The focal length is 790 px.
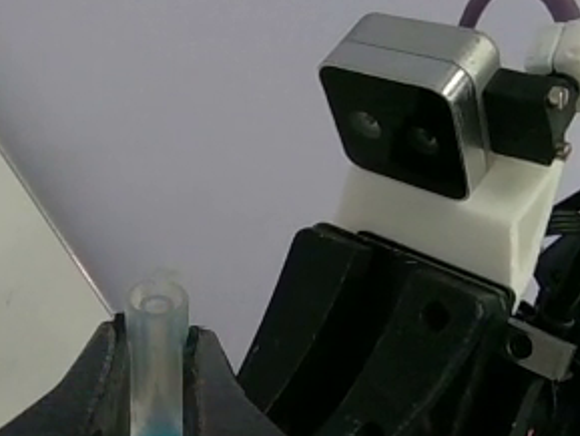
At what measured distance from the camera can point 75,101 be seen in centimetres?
80.4

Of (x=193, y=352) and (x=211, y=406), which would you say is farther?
(x=193, y=352)

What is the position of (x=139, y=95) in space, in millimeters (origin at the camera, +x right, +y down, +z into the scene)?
(-153, -124, 789)

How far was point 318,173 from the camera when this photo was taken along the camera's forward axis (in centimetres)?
76.5

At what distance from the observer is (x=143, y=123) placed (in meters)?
0.793

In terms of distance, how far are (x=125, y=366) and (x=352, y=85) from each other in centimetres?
11.4

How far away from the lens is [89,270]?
83.1 cm

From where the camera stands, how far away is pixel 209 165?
786 mm

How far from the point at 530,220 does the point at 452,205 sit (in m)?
0.020

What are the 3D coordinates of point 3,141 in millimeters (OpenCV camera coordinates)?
(-312, -83, 828)

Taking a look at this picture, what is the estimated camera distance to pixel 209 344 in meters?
0.131

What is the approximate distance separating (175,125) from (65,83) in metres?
0.129

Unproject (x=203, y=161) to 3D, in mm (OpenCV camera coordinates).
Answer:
(-88, -56, 787)

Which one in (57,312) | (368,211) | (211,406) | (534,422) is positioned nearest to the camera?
(211,406)

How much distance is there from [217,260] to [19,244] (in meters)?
0.202

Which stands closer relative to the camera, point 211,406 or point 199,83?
point 211,406

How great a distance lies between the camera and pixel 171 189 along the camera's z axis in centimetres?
79.9

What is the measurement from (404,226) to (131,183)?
2.007ft

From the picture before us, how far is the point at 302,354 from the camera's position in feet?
0.673

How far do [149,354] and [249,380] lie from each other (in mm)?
74

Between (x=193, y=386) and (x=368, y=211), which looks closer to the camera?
(x=193, y=386)

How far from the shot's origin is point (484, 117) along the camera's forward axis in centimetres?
20.6

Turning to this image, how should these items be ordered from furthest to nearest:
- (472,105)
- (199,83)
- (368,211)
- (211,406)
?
1. (199,83)
2. (368,211)
3. (472,105)
4. (211,406)
